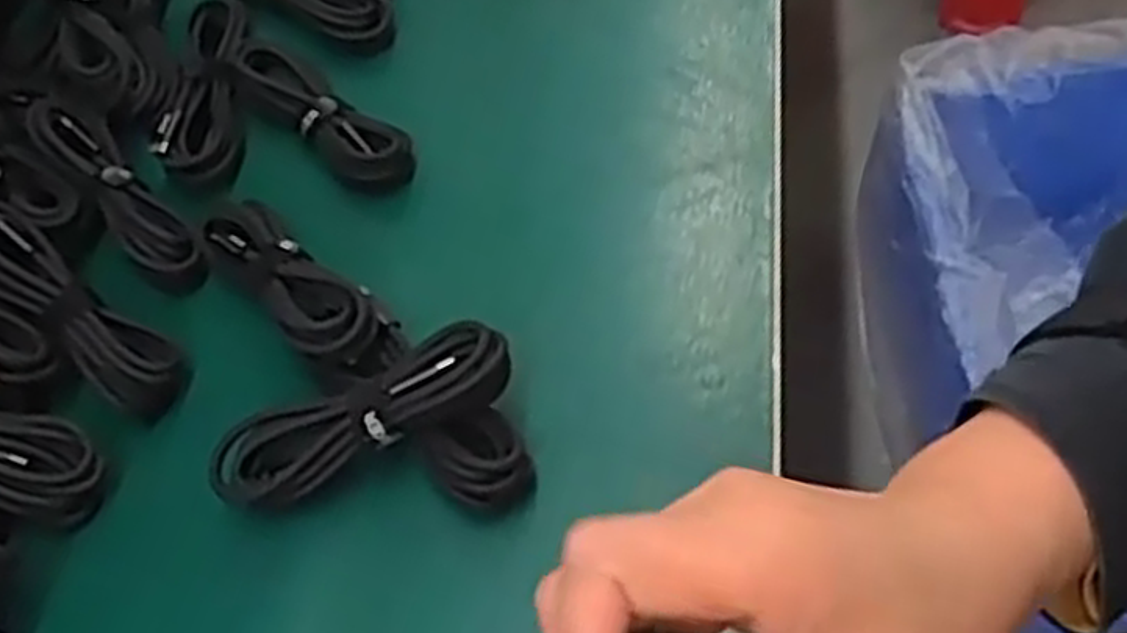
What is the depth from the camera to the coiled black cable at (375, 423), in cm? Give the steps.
Opposite edges: (215, 491), (508, 346)
True size across the line of sight ≈ 11.8 cm
Apparent size = √((508 - 215)² + (491 - 346)²) = 327 px
Focal length ≈ 1150 px
Distance = focal length · true size / apparent size = 1150 · 11.8 / 327 = 41.5 cm
